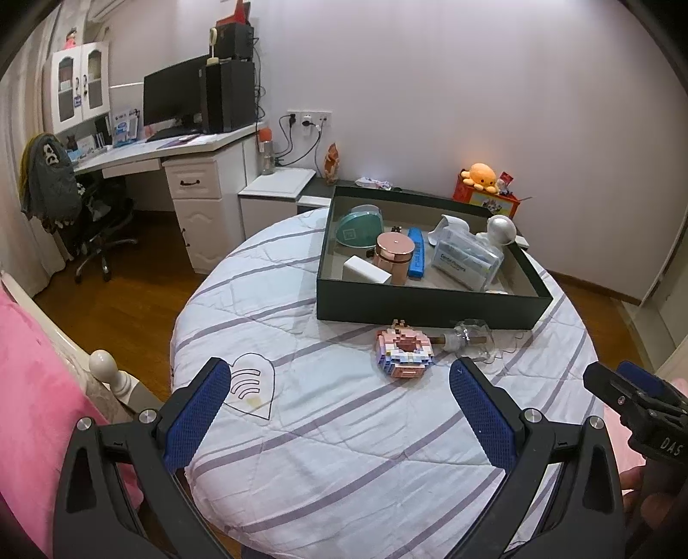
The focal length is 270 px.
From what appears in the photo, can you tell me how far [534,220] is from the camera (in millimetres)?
1328

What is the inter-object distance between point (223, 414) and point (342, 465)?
0.339 feet

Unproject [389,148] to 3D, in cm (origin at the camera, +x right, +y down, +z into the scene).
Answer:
(28.1, -72.2, 126.9)

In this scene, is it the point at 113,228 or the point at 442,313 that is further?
the point at 113,228

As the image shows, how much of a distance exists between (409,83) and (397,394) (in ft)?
4.570

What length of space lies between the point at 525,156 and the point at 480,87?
473 millimetres

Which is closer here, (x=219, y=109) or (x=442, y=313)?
(x=442, y=313)

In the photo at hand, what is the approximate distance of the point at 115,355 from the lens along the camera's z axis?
886 mm

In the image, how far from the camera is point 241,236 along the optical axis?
1.290 metres

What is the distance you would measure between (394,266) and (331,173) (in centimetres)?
117.2

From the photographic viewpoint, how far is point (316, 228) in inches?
15.88

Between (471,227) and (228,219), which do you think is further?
(228,219)

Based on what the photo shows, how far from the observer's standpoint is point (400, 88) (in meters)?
1.042

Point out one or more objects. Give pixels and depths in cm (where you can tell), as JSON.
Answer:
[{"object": "block toy", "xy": [403, 347], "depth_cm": 23.4}, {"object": "dark box", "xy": [430, 305], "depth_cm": 25.1}, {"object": "clear plastic box", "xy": [467, 260]}]

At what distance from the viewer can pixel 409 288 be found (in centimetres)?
23.7

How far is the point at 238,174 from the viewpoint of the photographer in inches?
44.56

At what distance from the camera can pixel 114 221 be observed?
126.5cm

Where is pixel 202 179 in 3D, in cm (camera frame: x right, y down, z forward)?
(-57.4, -44.2, 96.5)
